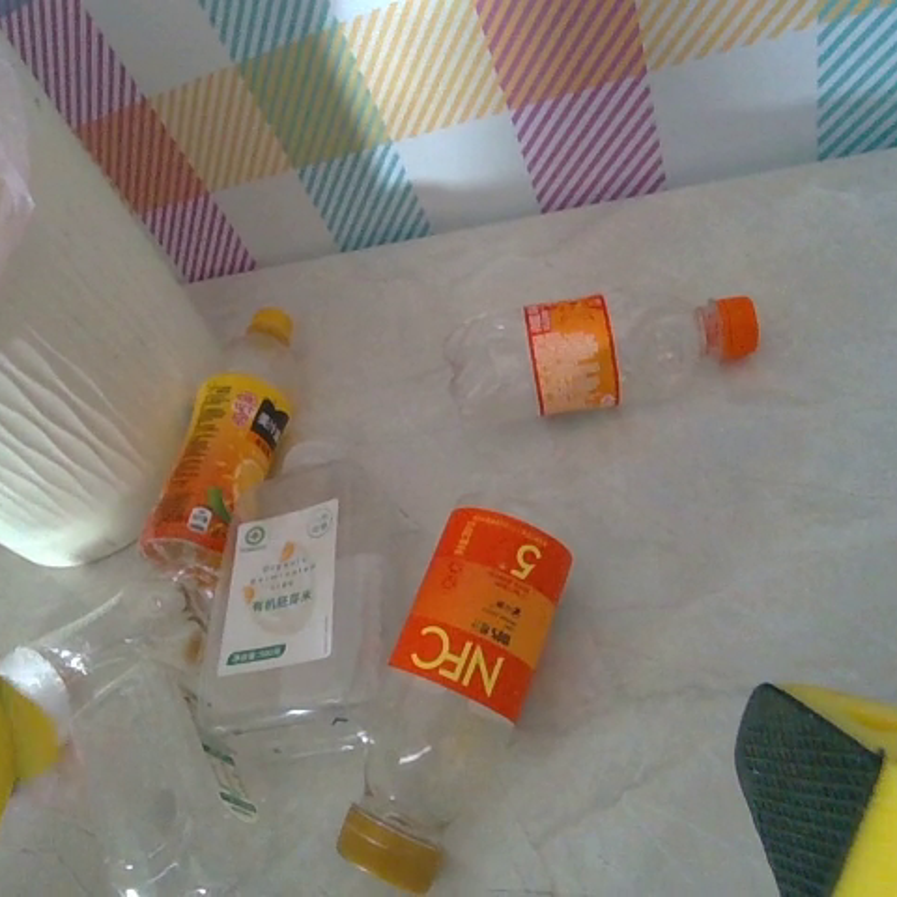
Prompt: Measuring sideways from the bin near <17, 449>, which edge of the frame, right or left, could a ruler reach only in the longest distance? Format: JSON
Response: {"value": "right"}

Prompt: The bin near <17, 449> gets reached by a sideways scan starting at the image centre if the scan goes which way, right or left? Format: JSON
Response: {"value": "left"}

